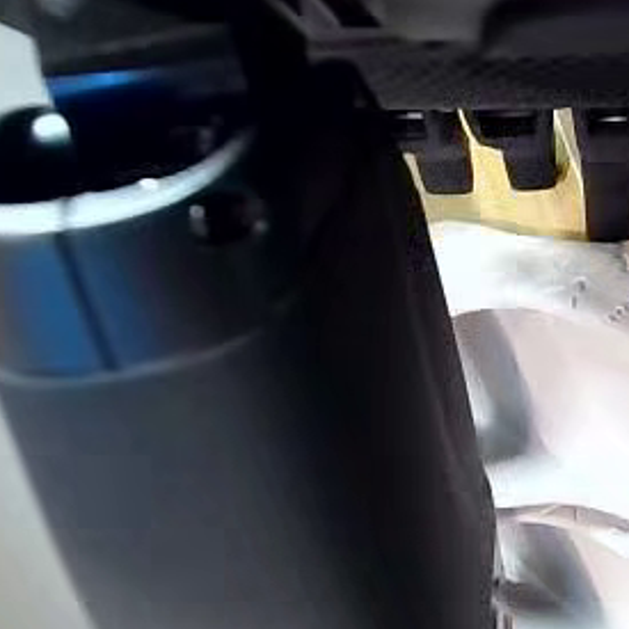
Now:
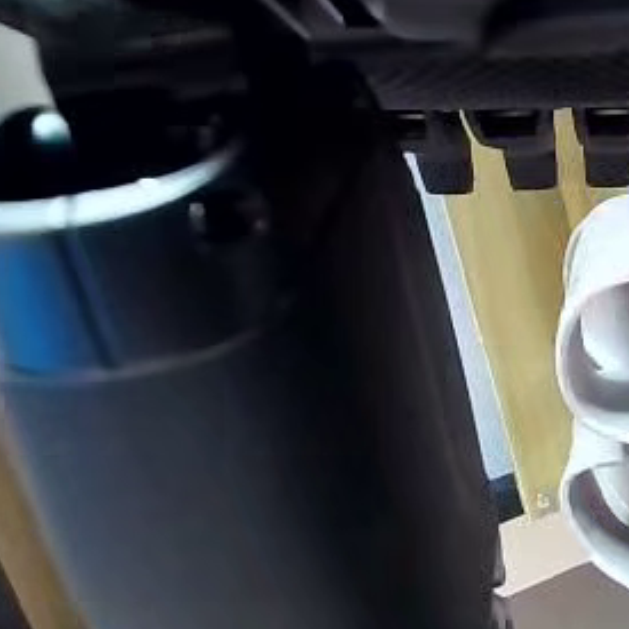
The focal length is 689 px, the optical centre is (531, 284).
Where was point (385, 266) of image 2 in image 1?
on the gripper
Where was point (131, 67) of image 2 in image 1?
on the gripper
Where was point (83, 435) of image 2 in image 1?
on the gripper
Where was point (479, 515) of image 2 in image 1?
on the gripper
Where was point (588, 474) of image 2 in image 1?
hidden
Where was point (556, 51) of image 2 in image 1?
on the gripper
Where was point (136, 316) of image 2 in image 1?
on the gripper
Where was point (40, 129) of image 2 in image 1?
on the gripper
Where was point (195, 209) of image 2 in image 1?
on the gripper
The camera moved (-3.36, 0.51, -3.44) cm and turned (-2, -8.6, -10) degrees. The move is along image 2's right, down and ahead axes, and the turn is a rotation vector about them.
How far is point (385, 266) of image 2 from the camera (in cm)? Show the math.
Same point in image 1: it moves with the camera, so can't triangulate
Estimated depth ≈ 5.5 cm
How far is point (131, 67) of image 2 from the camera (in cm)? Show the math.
Same point in image 1: it moves with the camera, so can't triangulate
Estimated depth ≈ 5.0 cm
